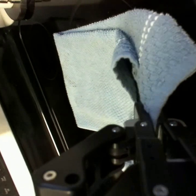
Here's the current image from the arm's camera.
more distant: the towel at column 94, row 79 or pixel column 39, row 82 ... Pixel column 39, row 82.
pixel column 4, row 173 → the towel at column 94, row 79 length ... 36.7 centimeters.
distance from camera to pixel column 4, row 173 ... 53.3 centimeters.
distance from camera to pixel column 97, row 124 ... 39.4 centimeters.
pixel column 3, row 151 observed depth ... 53.5 centimeters.
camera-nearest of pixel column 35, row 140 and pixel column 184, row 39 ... Pixel column 184, row 39.
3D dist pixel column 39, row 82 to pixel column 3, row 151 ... 21.4 centimeters.
